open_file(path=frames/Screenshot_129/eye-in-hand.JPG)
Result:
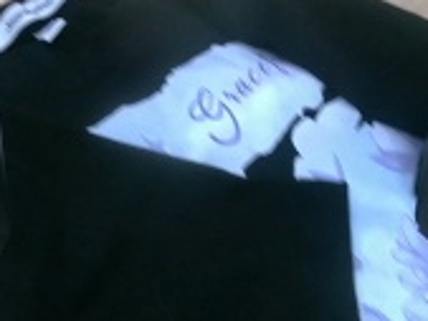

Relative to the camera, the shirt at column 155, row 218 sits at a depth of twenty-one centimetres.
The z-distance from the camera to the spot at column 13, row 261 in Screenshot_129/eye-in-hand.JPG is nineteen centimetres.
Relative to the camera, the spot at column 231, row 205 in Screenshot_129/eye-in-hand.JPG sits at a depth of twenty-two centimetres.
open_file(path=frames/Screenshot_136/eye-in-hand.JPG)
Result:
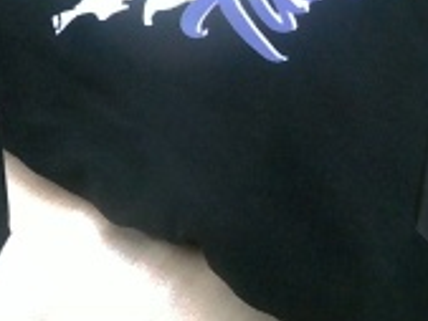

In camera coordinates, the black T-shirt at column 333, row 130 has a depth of sixteen centimetres.
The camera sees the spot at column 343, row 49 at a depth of eighteen centimetres.
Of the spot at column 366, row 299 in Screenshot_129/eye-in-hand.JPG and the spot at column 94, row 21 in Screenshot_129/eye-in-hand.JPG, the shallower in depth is the spot at column 366, row 299 in Screenshot_129/eye-in-hand.JPG.
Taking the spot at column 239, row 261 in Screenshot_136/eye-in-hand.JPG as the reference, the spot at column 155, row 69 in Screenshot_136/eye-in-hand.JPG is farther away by three centimetres.
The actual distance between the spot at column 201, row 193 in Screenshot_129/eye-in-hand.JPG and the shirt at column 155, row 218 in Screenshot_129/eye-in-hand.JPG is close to two centimetres.
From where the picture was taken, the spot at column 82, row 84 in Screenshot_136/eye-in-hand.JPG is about sixteen centimetres away.
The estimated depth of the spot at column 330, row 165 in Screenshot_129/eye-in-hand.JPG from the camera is twenty-five centimetres.
